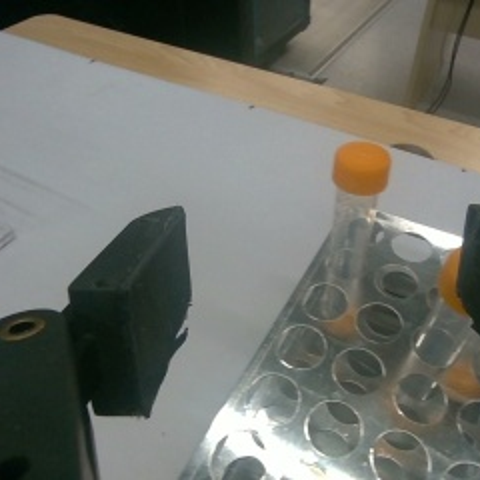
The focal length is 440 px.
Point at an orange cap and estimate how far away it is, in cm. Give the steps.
Position in the image: (363, 161)
Edge pixels: (335, 169), (389, 169)
Size in the image = 389 − 335 = 54 px
Actual size ≈ 1.9 cm
Distance from the camera = focal length × actual size ÷ size in the image = 440 × 1.9 ÷ 54 = 15.5 cm
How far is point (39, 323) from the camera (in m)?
0.069
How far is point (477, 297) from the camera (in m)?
0.098
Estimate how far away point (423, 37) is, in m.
1.432
